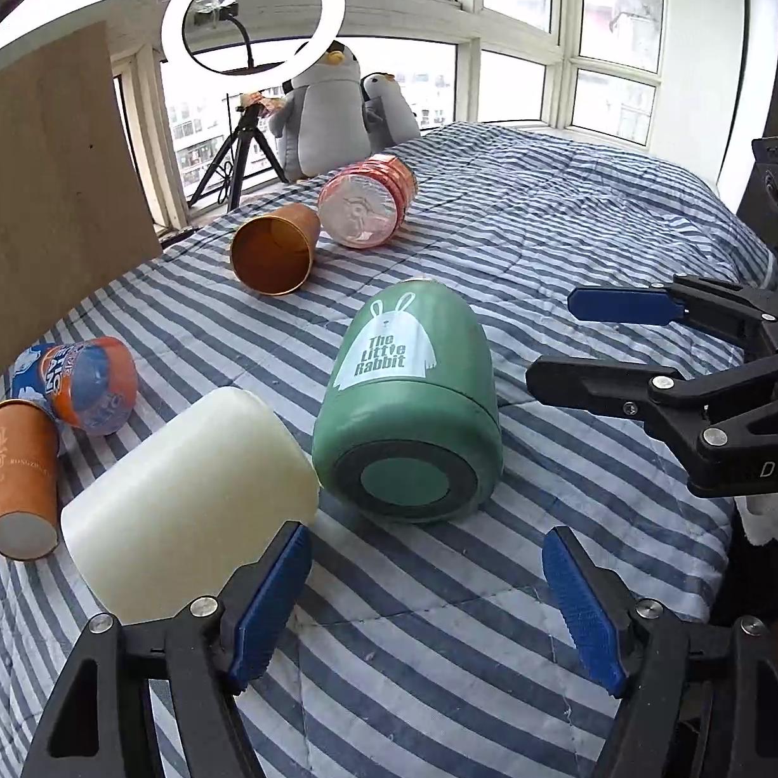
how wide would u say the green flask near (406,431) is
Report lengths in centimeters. 6.7 cm
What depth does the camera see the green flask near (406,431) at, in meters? 0.129 m
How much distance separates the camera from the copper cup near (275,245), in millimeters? 317 mm
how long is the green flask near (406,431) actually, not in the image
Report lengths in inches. 4.3 in
